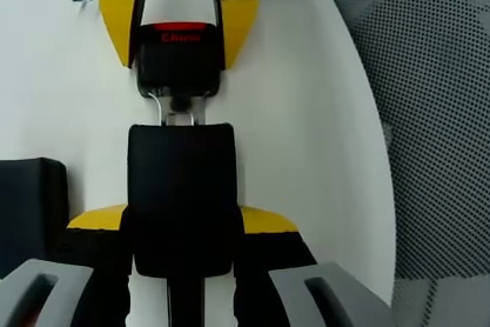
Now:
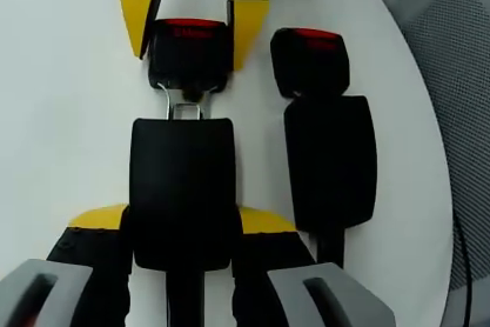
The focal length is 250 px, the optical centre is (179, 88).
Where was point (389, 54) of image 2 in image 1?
[321, 60]
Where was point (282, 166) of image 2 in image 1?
hidden
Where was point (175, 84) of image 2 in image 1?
moved
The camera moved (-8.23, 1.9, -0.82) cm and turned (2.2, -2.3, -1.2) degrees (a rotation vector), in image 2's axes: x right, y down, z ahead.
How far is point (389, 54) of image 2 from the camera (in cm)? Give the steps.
Same point in image 1: (321, 60)
Lens distortion: too large to triangulate
Depth ≈ 17.1 cm
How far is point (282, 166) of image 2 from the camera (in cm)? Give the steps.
Same point in image 1: hidden, so can't triangulate
Depth ≈ 13.3 cm
